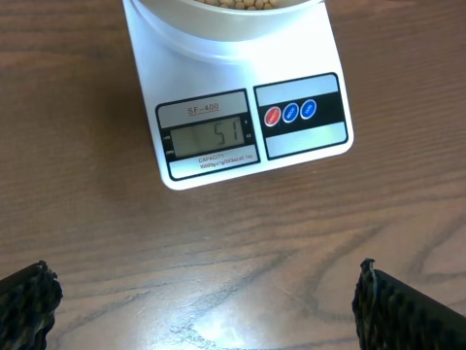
my fingertips and the display: how far apart, in cm? Answer in JSON.
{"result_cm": 14.5}
Work out how far left or right the bowl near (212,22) is from the claw. Report lengths in cm. Answer in JSON. Use signs: + is right.
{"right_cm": 0.2}
What's the approach-axis offset to the small white digital scale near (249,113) from the fingertips, in cm? Answer in JSON.
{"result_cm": 15.6}
Is the target, the small white digital scale, left or right of where the fingers are? Answer in JSON.
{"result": "right"}
